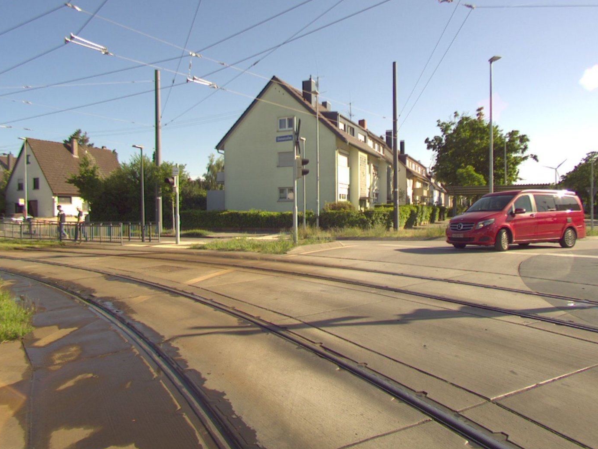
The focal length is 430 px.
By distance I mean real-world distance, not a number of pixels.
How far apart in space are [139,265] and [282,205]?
914 inches

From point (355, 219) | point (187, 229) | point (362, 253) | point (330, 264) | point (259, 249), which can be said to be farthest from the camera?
point (187, 229)

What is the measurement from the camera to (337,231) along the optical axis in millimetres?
27296

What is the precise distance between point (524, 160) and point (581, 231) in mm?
35940

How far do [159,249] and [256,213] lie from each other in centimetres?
1273

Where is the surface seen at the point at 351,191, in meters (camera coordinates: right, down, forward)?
(4.43, -2.70, 36.66)

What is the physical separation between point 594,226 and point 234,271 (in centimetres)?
1275

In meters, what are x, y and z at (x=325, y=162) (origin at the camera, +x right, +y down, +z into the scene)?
(2.07, -4.65, 33.09)

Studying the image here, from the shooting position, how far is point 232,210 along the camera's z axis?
3659 centimetres

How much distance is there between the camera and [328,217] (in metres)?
27.3

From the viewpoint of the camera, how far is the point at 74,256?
48.1 feet

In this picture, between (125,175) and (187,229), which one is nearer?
(187,229)

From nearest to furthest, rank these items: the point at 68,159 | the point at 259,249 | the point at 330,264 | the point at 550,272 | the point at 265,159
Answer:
the point at 550,272 < the point at 330,264 < the point at 259,249 < the point at 265,159 < the point at 68,159

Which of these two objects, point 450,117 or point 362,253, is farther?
point 450,117

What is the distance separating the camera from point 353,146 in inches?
1440

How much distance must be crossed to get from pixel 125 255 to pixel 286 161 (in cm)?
2122

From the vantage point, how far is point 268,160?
3509 centimetres

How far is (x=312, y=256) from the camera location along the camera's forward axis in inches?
512

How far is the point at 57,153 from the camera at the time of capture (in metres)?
52.5

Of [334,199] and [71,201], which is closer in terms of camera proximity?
[334,199]

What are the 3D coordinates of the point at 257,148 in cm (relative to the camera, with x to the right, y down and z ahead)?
(-341, -610, 3545)

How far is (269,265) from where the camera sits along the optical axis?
11.1 meters

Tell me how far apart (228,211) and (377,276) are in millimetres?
23467
